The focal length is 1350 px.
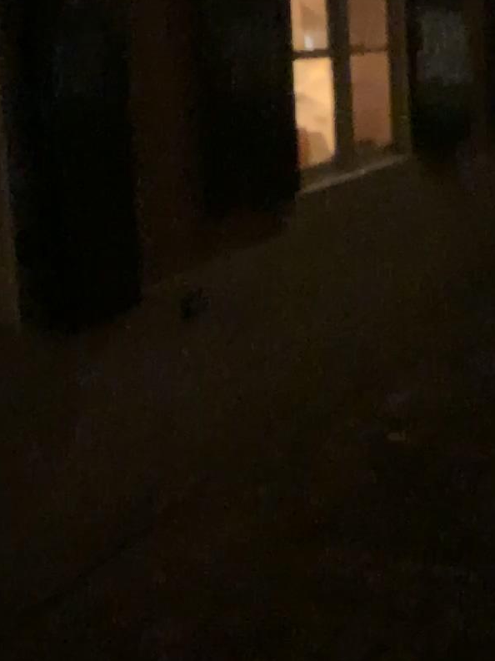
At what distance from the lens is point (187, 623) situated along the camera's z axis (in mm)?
3470

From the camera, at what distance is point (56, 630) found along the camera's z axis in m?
3.45

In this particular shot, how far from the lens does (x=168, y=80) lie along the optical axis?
4243 mm

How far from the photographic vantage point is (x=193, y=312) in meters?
4.42

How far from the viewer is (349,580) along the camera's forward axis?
3.70 meters
